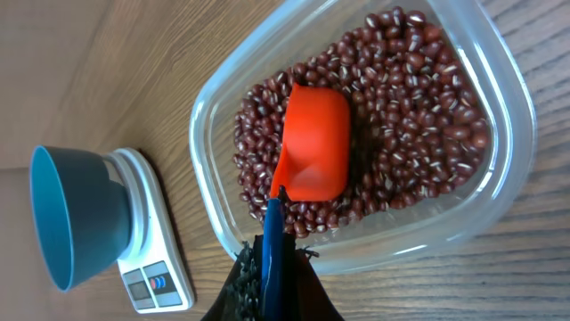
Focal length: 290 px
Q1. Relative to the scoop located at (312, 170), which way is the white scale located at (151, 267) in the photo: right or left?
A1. Left

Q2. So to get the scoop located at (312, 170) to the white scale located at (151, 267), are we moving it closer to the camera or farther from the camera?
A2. Farther

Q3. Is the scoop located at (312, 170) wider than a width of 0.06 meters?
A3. No

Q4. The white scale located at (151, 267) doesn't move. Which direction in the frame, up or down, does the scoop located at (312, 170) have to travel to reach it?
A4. Down

